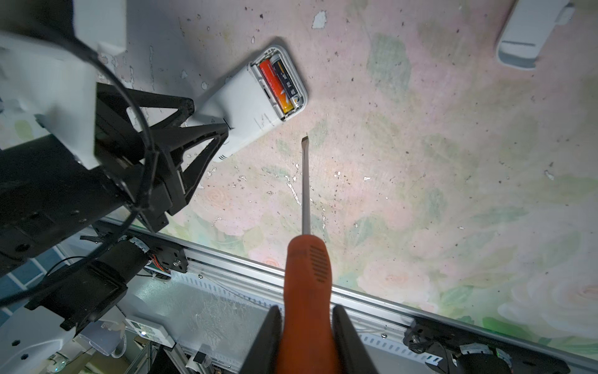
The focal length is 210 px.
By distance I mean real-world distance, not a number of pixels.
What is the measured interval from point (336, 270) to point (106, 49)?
30.7 centimetres

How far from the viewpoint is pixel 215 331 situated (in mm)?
550

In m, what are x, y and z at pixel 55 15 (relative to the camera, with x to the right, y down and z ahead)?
(-0.101, -0.069, 0.086)

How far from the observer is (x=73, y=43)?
0.09m

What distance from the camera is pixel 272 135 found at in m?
0.23

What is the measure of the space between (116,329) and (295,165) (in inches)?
34.69

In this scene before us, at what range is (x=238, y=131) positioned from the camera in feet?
0.71

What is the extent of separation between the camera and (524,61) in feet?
0.49

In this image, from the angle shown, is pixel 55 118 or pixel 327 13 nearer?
pixel 55 118

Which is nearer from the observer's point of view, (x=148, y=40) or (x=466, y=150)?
(x=466, y=150)

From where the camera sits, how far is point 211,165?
271 mm

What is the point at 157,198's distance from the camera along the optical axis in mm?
138

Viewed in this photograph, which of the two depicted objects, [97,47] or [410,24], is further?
[410,24]

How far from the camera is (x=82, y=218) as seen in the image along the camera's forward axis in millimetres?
120

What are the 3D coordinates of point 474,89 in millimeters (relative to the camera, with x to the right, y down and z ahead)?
(132, -78, 164)

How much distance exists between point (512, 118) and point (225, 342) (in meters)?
0.71

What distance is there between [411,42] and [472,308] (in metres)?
0.32
